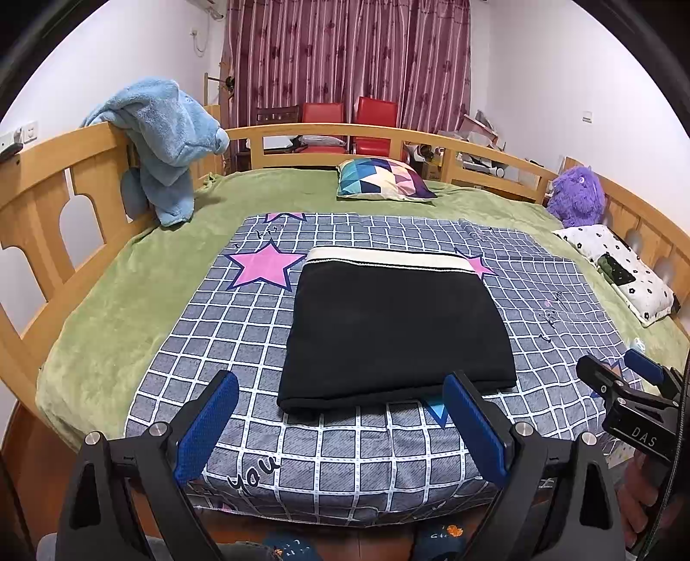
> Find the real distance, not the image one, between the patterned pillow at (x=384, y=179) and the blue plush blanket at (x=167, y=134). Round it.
Just about 29in.
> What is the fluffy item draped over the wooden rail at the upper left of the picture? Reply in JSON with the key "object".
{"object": "light blue plush blanket"}
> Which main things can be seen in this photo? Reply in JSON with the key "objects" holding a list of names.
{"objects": ["bed with wooden rails", "green bed cover", "grey checked cloth", "folded black cloth", "light blue plush blanket", "colorful geometric pillow", "white spotted pillow", "purple plush item", "red chairs", "patterned curtains", "gripper fingers with blue pads"]}
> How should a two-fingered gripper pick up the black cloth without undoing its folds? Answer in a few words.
Pinch all the layers together and lift gently
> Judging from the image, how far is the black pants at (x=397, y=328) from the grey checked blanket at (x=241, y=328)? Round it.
Roughly 9in.
